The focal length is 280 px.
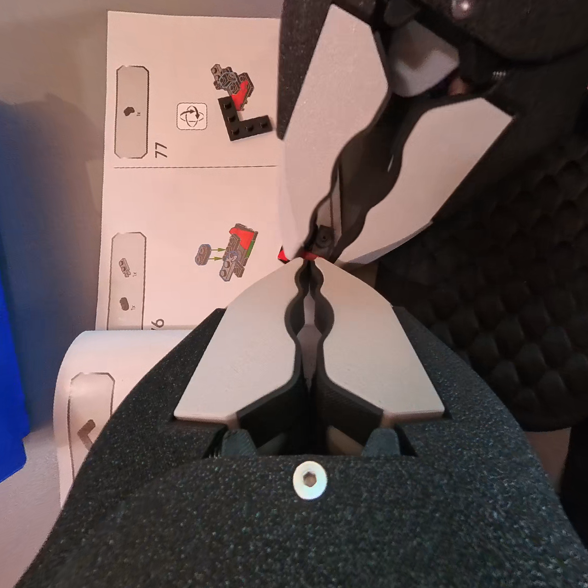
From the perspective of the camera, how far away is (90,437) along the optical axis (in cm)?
13.1

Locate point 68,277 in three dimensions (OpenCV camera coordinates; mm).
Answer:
(-115, -9, 154)

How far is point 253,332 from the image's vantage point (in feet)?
0.29

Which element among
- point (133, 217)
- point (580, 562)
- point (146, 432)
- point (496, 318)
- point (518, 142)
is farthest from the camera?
point (133, 217)

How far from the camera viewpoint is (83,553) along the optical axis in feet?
0.15

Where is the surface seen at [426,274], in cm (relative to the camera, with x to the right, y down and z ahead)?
(6.6, -1.0, 13.7)

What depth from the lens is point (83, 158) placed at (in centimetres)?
15.8

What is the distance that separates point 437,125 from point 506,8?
30mm

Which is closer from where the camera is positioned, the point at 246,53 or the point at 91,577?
the point at 91,577

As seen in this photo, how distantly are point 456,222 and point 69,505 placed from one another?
6.50 inches

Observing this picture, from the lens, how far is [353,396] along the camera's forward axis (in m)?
0.07

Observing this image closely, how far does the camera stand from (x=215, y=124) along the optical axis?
0.16 m

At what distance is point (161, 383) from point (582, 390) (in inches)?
7.27

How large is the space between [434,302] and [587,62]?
0.312 ft

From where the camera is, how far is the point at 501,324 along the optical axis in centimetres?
13.4

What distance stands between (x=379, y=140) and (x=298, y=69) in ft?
0.28

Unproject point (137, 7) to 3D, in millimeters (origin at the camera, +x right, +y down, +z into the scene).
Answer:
(-90, -167, 164)

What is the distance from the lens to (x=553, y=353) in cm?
13.3

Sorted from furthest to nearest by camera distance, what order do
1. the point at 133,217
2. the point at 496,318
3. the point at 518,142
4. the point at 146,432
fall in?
the point at 133,217 → the point at 496,318 → the point at 518,142 → the point at 146,432

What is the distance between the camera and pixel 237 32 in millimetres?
164

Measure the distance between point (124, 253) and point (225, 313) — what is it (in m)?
0.09

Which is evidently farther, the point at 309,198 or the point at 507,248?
the point at 507,248
